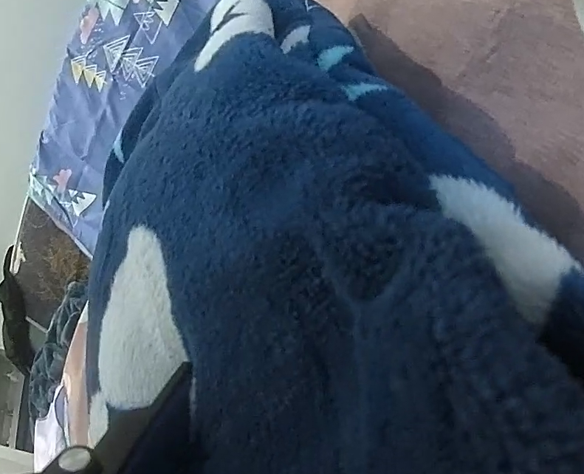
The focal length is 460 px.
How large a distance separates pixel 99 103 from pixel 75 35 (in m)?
0.208

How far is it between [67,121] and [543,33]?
1.298 metres

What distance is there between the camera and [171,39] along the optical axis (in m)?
1.001

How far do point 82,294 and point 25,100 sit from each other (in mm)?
635

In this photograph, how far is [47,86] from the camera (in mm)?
1199

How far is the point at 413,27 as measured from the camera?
0.527 ft

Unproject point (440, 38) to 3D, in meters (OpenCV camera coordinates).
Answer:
(0.051, -0.072, 0.146)

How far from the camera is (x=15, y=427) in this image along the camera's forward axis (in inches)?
112.32

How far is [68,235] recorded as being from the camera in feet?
4.260

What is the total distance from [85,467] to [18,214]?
5.433 feet

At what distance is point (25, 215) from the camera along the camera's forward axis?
131.1 centimetres

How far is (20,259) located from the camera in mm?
1376

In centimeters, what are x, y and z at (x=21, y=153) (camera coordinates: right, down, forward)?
(-91.8, -27.3, 130.3)

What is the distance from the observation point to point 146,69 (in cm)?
104.3

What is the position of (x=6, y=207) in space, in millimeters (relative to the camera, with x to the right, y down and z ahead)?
(-1045, -110, 1403)

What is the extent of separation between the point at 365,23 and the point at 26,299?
1.623 metres

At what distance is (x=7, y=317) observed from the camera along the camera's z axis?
1.432 meters

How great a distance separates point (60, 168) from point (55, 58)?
332 millimetres
